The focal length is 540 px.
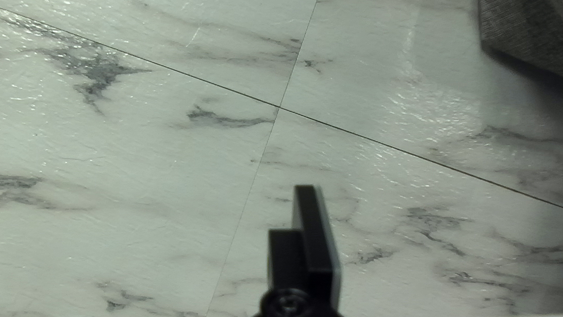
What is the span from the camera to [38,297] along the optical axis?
0.440 meters

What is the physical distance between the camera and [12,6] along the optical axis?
16.88 inches

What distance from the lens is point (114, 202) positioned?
443 millimetres

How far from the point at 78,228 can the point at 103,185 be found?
42mm

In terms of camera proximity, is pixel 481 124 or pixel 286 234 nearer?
pixel 286 234

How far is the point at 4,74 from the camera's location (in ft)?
1.411

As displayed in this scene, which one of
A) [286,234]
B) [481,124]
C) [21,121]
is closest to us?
[286,234]

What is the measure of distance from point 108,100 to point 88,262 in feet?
0.445

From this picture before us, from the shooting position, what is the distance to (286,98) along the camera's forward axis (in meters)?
0.452

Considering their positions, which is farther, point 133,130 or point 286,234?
point 133,130

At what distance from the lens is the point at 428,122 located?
0.464 m

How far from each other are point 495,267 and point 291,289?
1.359 ft

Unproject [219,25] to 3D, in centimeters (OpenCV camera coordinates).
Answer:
(-5.0, -10.7, 44.5)

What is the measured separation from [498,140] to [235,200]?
0.225 meters

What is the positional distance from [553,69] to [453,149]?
9.3cm

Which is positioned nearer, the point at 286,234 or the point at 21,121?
the point at 286,234

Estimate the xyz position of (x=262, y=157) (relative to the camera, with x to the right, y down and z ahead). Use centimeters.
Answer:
(-1.6, 0.0, 45.3)

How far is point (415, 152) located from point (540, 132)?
0.105 m

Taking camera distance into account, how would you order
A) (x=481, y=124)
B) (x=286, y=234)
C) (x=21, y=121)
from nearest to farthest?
(x=286, y=234), (x=21, y=121), (x=481, y=124)

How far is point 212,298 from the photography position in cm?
45.4

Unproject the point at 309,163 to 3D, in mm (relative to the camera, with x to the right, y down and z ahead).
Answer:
(23, 5, 456)

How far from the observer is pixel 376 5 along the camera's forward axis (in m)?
0.455

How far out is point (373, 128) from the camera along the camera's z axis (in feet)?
1.508
